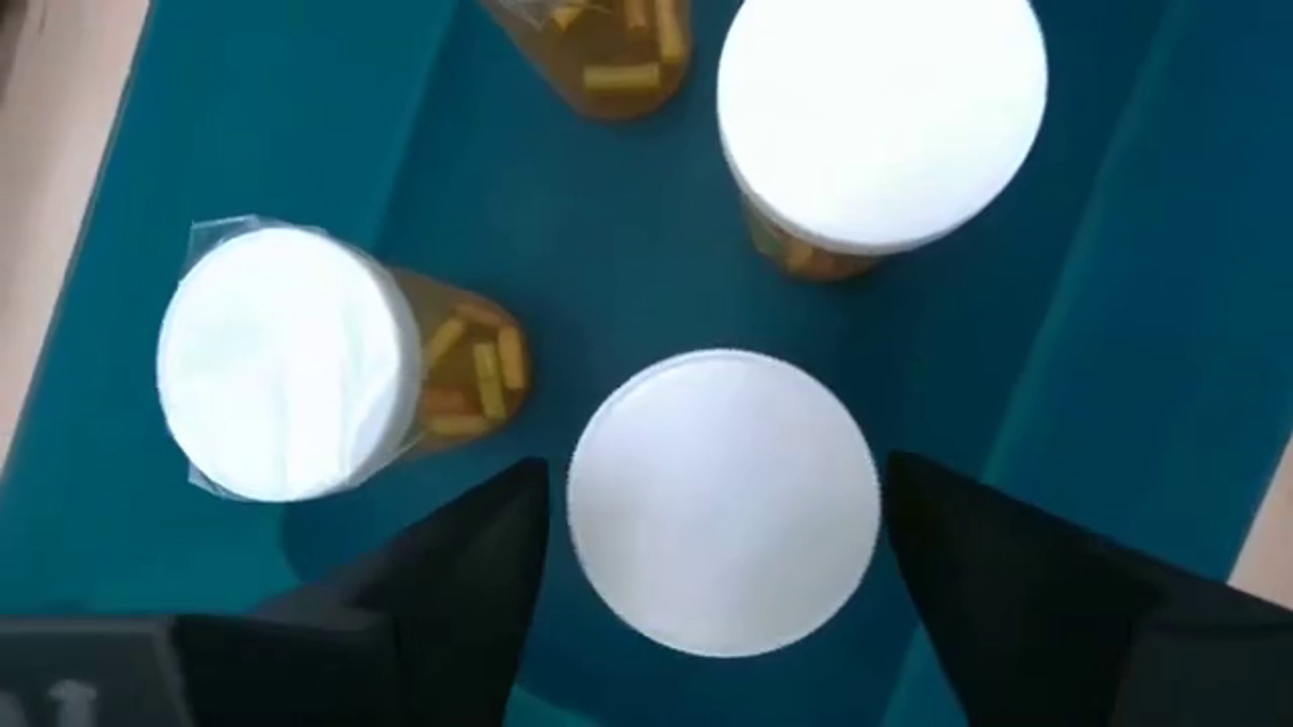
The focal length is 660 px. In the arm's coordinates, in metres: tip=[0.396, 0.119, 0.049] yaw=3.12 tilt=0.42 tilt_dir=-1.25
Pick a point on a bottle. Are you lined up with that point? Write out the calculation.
Bottle: pixel (722, 530)
Going straight down, the gripper lands at: (712, 484)
Gap right in the picture ~ 0.002 m
Gap up in the picture ~ -0.005 m
Picture right, in the arm's axes = (cos(yaw), sin(yaw)) = (cos(3.12), sin(3.12)) = (-1.000, 0.022)
Picture up, in the arm's axes = (-sin(yaw), cos(yaw)) = (-0.022, -1.000)
Move = gap right * picture right + gap up * picture up = 0.002 * (-1.000, 0.022) + (-0.005) * (-0.022, -1.000) = (-0.002, 0.005) m
Goal = tip + move = (0.396, 0.119) + (-0.002, 0.005) = (0.394, 0.124) m
Length of the move = sqrt((-0.002)**2 + 0.005**2) = 0.005 m
Lined up (within 0.02 m)? 0.005 < 0.02, so yes
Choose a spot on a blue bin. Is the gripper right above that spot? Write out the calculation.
Blue bin: pixel (1152, 303)
Going straight down, the gripper lands at: (712, 484)
Gap right in the picture ~ 0.085 m
Gap up in the picture ~ 0.032 m
Picture right, in the arm's axes = (cos(yaw), sin(yaw)) = (cos(3.12), sin(3.12)) = (-1.000, 0.022)
Picture up, in the arm's axes = (-sin(yaw), cos(yaw)) = (-0.022, -1.000)
Move = gap right * picture right + gap up * picture up = 0.085 * (-1.000, 0.022) + 0.032 * (-0.022, -1.000) = (-0.086, -0.030) m
Goal = tip + move = (0.396, 0.119) + (-0.086, -0.030) = (0.310, 0.089) m
Length of the move = sqrt((-0.086)**2 + (-0.030)**2) = 0.091 m
Lined up (within 0.02 m)? 0.091 >= 0.02, so no
